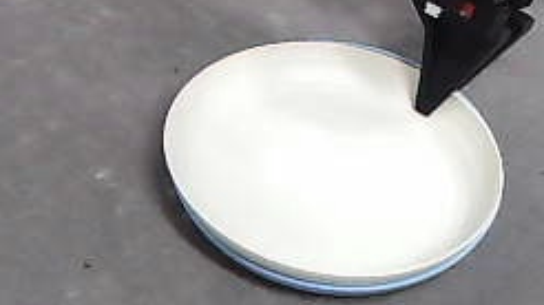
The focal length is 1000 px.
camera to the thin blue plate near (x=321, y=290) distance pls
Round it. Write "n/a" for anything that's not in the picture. About 56 centimeters.
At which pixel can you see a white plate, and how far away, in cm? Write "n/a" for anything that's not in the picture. (x=321, y=164), 61 centimeters
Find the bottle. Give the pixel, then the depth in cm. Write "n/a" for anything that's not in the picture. n/a
